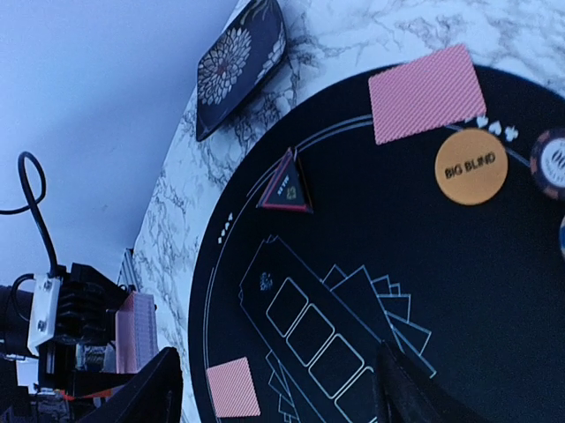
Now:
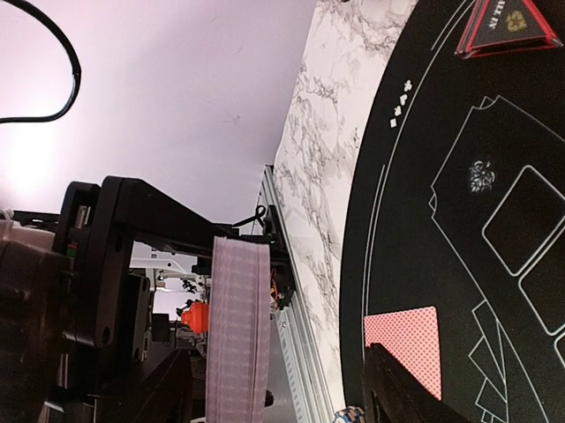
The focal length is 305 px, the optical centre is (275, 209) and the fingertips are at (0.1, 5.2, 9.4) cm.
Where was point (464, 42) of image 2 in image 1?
[262, 200]
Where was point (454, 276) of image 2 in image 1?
[254, 338]
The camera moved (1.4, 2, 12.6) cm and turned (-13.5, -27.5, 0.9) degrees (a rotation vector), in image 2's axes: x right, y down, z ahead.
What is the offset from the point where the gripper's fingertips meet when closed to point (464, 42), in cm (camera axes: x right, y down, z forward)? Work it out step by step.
In image 1: (262, 200)
Lens distortion: too large to triangulate
Estimated depth ≈ 13.6 cm
Right of the camera ≈ 11.1 cm
Down from the camera ≈ -9.8 cm
From the fingertips = (right, down, depth) − fingertips = (11.1, -9.8, 13.6) − (0.1, 5.2, 9.4) = (11.0, -15.0, 4.2) cm
If I closed now, would that point be between the fingertips? no
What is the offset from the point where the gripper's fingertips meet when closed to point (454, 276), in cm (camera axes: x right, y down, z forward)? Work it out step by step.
In image 1: (254, 338)
Lens distortion: too large to triangulate
Estimated depth ≈ 15.4 cm
Right of the camera ≈ 10.4 cm
Down from the camera ≈ 3.9 cm
From the fingertips = (right, down, depth) − fingertips = (10.4, 3.9, 15.4) − (0.1, 5.2, 9.4) = (10.3, -1.3, 6.0) cm
If I closed now, would that point be between the fingertips? no
